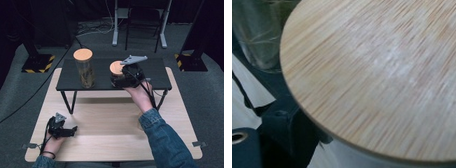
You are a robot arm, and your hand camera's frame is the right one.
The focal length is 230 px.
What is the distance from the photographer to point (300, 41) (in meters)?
0.07

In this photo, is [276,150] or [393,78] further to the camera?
[276,150]

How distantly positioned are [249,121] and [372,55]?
0.40m

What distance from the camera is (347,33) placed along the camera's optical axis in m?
0.07

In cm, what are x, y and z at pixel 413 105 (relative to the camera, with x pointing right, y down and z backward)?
(1.6, 0.5, -5.2)

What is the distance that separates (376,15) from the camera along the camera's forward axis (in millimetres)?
69

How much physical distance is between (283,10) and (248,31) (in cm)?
3.0

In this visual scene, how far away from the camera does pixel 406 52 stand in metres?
0.06

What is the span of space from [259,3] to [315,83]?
0.373ft

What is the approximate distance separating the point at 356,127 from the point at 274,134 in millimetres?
34

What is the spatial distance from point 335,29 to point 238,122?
15.80 inches

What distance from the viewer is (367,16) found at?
6.9cm

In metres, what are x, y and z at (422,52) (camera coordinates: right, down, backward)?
(0.021, -0.008, -0.060)

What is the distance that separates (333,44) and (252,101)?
415 mm

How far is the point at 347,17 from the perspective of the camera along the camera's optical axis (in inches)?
2.71

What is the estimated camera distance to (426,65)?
0.189ft

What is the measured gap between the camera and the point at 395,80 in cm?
5.6

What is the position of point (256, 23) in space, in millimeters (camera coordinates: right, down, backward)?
(-56, -40, -159)

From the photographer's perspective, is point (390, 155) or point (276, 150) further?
point (276, 150)

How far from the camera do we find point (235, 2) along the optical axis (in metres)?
0.15
